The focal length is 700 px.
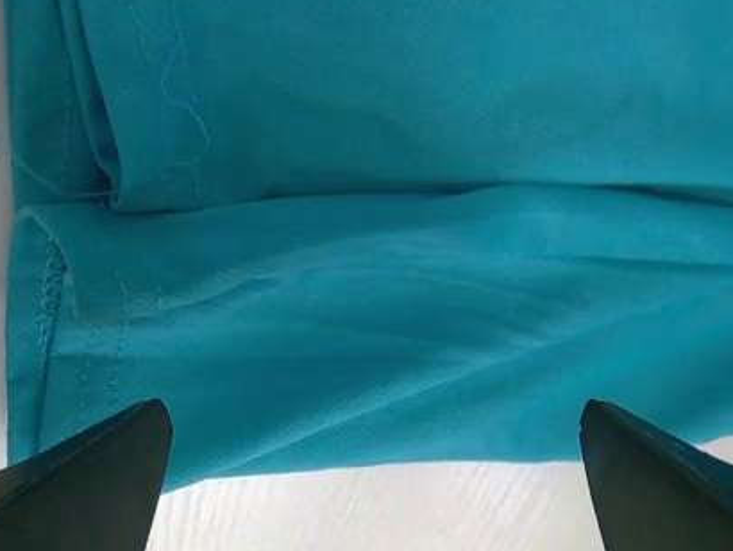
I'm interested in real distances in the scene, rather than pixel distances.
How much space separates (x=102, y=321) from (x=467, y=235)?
0.088 metres

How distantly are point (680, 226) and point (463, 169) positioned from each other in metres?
0.066

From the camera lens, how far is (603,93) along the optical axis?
6.81 inches

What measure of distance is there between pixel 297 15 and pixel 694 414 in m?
0.186

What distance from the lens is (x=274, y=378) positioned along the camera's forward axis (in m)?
0.181

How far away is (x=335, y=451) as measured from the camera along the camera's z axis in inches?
7.99

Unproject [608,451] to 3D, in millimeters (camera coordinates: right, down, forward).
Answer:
(45, 33, 129)

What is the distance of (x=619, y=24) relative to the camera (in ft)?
0.547

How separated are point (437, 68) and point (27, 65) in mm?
84

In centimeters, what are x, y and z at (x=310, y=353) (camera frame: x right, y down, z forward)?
(-1.5, 2.1, 18.2)

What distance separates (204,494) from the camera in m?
0.206

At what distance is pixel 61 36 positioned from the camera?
138 mm

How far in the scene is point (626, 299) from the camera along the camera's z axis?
0.200 m

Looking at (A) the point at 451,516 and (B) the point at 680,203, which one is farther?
(A) the point at 451,516

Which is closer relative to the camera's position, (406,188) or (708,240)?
(406,188)

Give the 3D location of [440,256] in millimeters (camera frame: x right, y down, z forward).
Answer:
(18, -4, 176)

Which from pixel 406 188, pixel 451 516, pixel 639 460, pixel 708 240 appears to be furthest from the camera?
pixel 451 516

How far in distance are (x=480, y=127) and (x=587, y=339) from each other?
0.255 feet

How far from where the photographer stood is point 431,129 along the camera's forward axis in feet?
0.540

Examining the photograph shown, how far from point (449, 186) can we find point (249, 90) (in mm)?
53

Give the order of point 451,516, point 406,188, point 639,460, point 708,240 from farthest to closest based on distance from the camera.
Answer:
1. point 451,516
2. point 708,240
3. point 406,188
4. point 639,460

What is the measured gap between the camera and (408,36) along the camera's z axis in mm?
154

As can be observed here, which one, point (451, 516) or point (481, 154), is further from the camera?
point (451, 516)
